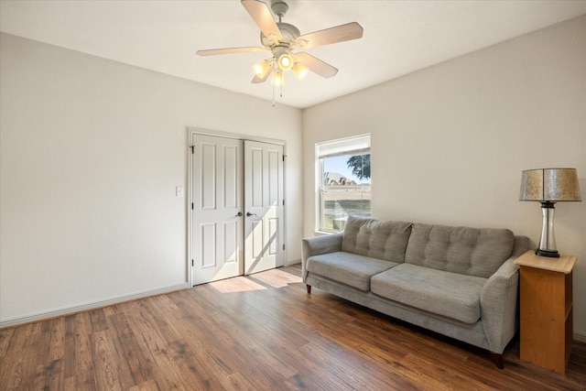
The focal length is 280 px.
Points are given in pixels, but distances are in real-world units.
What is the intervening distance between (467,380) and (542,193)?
145 centimetres

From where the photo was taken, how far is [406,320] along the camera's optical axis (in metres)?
2.42

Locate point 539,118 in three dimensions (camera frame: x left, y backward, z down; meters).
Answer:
(-2.19, -2.47, -0.68)

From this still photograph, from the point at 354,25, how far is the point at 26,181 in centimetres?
315

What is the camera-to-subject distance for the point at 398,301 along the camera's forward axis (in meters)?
2.42

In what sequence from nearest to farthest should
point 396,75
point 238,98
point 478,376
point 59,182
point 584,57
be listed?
point 478,376 < point 584,57 < point 59,182 < point 396,75 < point 238,98

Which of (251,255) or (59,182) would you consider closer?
(59,182)

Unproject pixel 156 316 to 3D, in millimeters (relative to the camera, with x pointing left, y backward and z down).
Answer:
(1367, -2781, 1207)

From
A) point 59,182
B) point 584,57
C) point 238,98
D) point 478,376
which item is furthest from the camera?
point 238,98

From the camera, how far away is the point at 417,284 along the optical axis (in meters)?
2.35

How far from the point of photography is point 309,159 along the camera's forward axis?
15.6 ft

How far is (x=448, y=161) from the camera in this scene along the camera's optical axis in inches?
120

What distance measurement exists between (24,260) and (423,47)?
4.33 m

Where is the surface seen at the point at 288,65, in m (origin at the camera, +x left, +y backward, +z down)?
(0.03, -2.04, -0.95)

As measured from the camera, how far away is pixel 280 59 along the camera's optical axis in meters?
2.04

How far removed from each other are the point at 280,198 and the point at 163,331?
254cm

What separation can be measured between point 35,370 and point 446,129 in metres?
4.16

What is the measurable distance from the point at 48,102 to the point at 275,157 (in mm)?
2744

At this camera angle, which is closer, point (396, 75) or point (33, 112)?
point (33, 112)

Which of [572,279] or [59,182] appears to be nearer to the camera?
[572,279]

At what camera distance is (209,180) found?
3.76 meters

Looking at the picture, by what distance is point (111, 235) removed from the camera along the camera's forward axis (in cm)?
304

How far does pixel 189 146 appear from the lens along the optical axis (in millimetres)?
3584
